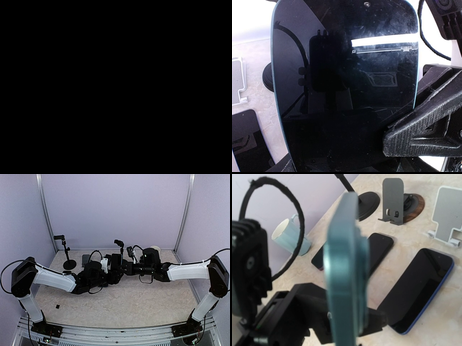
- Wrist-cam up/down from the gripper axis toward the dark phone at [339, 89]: up
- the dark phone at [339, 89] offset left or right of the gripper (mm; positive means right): -4
